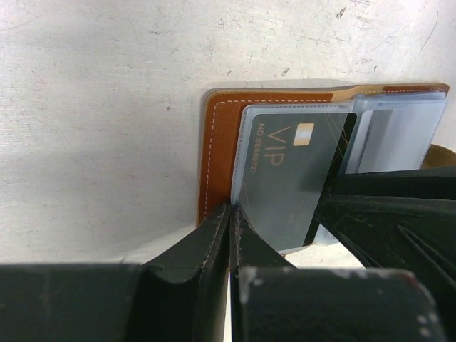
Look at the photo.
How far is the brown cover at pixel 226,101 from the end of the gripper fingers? 5.3 cm
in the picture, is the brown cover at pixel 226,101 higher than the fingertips yes
